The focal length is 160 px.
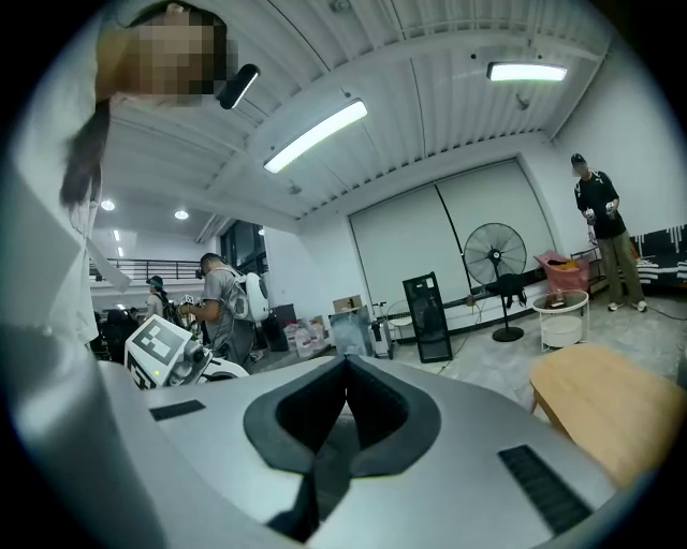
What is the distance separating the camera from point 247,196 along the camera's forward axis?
2217 millimetres

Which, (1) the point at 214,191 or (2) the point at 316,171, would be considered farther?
(2) the point at 316,171

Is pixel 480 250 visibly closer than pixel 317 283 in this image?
Yes

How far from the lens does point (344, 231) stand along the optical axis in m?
3.076

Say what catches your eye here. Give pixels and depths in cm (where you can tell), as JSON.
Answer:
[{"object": "floor fan", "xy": [495, 258], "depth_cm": 157.4}, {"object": "bag", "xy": [320, 479]}]

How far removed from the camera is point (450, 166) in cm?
216.3

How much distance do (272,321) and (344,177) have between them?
2.944m

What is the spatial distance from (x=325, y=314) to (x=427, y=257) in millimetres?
2222

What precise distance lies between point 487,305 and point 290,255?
399.0cm

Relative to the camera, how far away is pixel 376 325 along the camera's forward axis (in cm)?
220.8

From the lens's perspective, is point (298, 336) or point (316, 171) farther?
point (298, 336)

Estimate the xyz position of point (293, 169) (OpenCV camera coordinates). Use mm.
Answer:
(-781, -1580, 2058)

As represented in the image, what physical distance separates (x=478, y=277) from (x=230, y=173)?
3297mm

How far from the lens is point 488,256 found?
162.1 centimetres

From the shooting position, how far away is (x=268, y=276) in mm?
4244

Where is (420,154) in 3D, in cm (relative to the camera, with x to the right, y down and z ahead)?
(125.0, -209.4, 223.6)

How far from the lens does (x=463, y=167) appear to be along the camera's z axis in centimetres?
213.2

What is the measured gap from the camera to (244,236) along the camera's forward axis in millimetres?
5224
